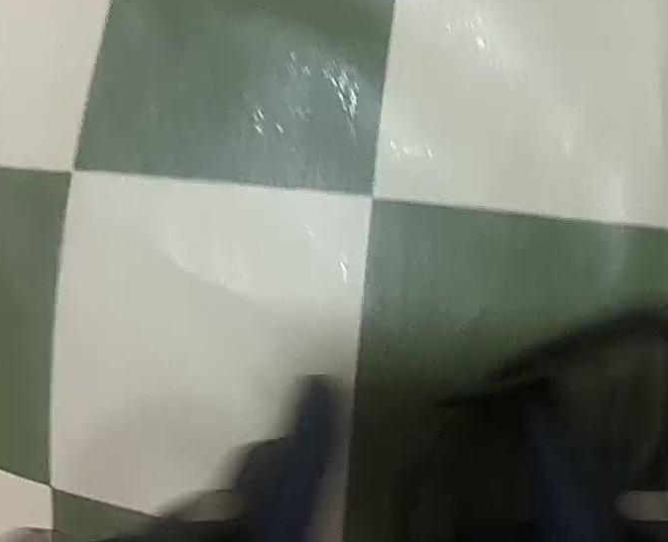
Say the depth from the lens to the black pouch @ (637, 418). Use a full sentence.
From the lens, the black pouch @ (637, 418) is about 12.1 cm away.
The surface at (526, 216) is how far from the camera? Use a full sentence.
The surface at (526, 216) appears at a camera distance of 13.0 cm.
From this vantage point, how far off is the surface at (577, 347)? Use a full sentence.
The image puts the surface at (577, 347) at a depth of 12.4 cm.
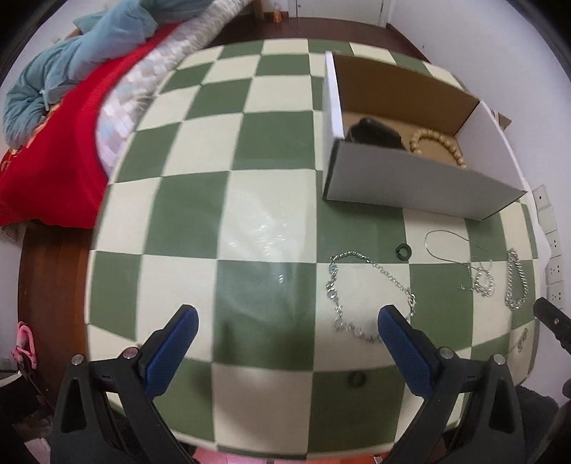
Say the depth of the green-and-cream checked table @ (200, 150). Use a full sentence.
From the lens, the green-and-cream checked table @ (200, 150) is about 19.4 cm away.
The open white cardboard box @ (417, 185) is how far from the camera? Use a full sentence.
The open white cardboard box @ (417, 185) appears at a camera distance of 13.6 cm.
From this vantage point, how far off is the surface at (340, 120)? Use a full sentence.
The image puts the surface at (340, 120) at a depth of 10.7 cm.
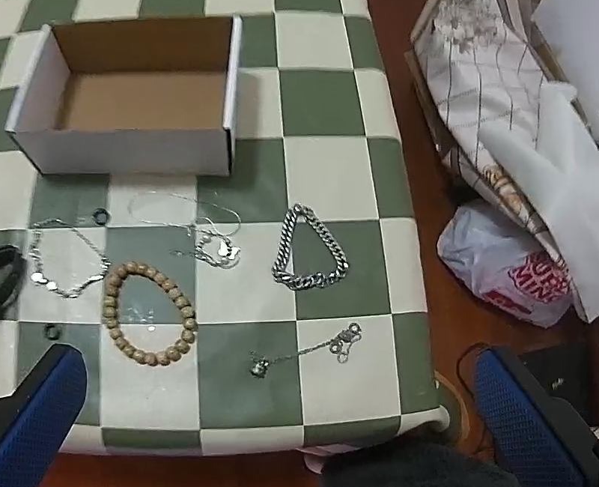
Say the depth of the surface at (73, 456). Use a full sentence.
From the lens, the surface at (73, 456) is about 67.4 cm away.
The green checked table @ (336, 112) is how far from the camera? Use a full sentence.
The green checked table @ (336, 112) appears at a camera distance of 42.1 cm.
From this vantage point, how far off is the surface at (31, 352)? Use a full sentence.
The image puts the surface at (31, 352) at a depth of 32.1 cm.
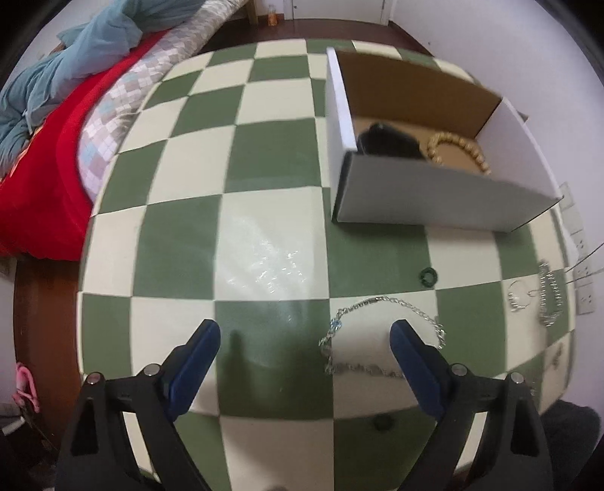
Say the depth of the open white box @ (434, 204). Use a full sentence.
From the lens, the open white box @ (434, 204) is about 12.9 cm away.
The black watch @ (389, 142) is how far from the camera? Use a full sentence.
The black watch @ (389, 142) appears at a camera distance of 15.3 cm.
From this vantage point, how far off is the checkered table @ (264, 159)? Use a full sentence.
The image puts the checkered table @ (264, 159) at a depth of 17.6 cm.
